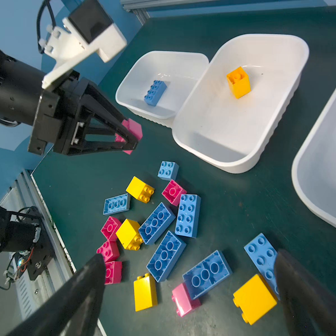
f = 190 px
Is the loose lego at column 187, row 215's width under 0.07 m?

yes

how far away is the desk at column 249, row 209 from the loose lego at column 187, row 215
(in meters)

0.100 m

